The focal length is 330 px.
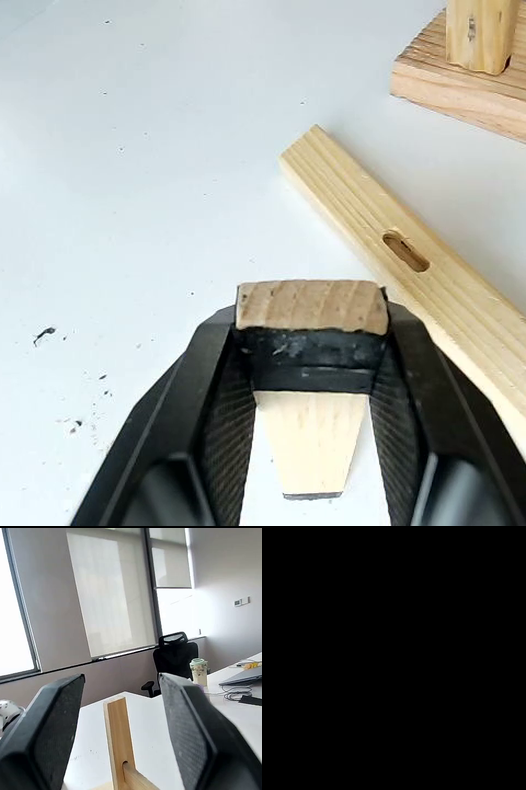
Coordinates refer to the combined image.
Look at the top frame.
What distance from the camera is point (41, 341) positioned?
21.2 cm

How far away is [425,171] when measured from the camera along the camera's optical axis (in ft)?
0.68

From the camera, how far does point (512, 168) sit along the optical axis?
0.638ft

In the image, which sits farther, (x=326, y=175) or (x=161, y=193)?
(x=161, y=193)

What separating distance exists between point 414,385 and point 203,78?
313 mm

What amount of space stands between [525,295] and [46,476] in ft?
0.85

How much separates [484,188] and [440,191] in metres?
0.03

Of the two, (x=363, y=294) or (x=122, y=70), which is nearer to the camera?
(x=363, y=294)

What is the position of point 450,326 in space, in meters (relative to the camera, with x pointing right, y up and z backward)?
(0.084, -0.028, -0.139)

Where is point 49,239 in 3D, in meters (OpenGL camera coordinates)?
(-0.145, 0.015, -0.251)

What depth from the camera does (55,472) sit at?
0.17 m

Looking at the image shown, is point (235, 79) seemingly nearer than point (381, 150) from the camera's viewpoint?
No

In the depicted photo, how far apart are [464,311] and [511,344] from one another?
2.2 centimetres

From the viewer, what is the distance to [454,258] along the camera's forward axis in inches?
6.00

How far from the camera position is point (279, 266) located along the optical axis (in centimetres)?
20.0

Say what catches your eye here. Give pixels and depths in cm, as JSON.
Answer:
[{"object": "short crossbar", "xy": [312, 307], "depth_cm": 7.5}]

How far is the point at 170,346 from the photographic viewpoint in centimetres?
19.2

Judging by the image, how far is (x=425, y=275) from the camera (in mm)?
153
